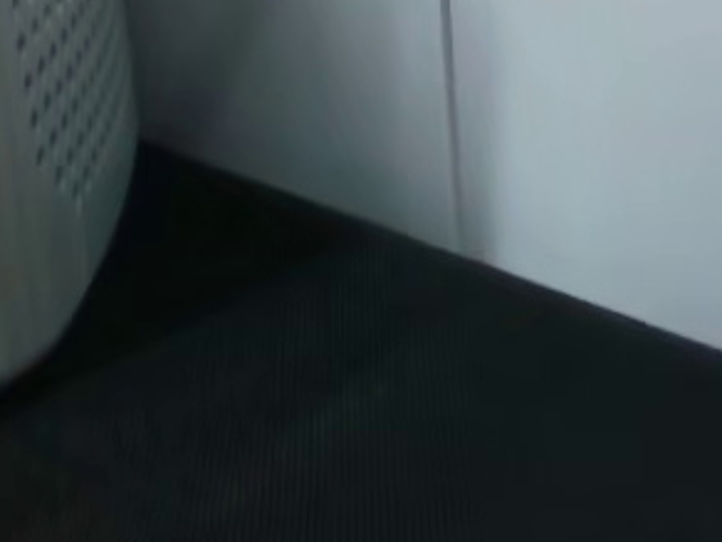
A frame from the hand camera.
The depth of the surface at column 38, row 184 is 39 centimetres.
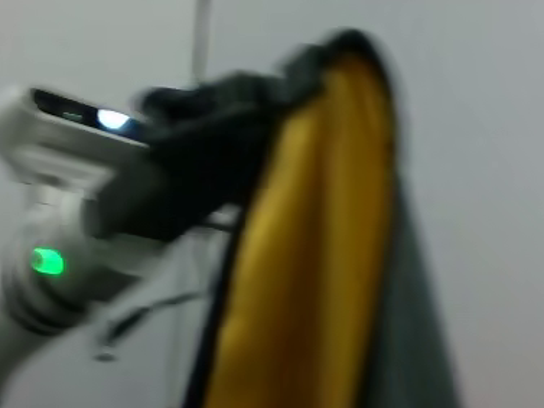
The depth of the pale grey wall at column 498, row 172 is 77 centimetres.
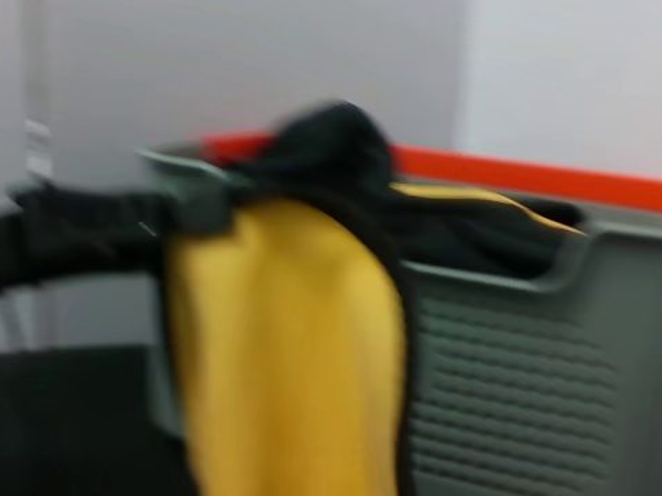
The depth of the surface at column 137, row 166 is 71 centimetres.
